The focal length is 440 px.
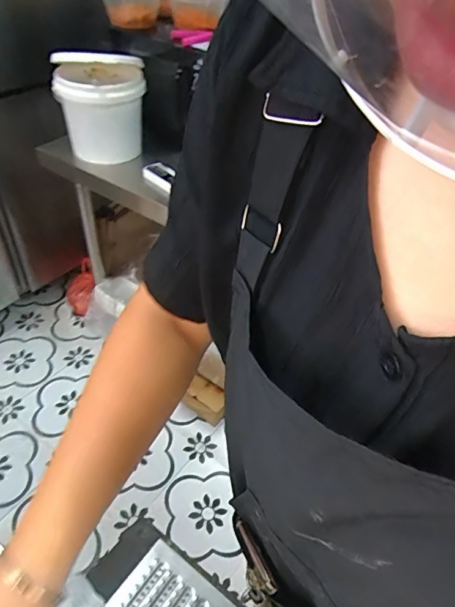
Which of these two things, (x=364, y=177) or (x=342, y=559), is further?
(x=342, y=559)

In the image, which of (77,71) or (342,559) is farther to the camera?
(77,71)

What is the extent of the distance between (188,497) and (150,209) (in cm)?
82.8

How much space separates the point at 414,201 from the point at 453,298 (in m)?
0.044

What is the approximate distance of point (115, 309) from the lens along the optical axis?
1449 millimetres

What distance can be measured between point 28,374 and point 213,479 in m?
0.732

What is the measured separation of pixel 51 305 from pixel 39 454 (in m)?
0.656

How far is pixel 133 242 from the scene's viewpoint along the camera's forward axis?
1.532 m

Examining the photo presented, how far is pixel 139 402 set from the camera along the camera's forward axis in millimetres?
366

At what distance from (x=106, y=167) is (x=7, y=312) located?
806mm

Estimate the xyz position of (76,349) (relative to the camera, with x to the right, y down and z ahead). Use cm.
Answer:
(-55.9, 16.9, 162.5)

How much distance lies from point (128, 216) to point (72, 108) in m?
0.454

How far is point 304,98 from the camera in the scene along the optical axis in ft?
0.714

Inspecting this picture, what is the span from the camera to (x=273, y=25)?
0.721 feet

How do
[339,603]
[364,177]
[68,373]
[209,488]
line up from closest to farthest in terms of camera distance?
[364,177]
[339,603]
[209,488]
[68,373]

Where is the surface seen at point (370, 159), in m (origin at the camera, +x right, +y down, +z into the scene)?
(0.063, -0.064, 0.194)

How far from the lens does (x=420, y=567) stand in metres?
0.193

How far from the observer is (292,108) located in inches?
8.81

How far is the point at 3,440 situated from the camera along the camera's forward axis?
4.408ft

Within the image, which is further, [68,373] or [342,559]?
[68,373]

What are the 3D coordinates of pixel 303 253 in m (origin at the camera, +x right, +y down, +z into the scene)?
(0.040, -0.026, 0.230)

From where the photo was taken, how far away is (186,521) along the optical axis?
1.219 metres

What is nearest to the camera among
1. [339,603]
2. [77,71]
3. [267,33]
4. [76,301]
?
[267,33]
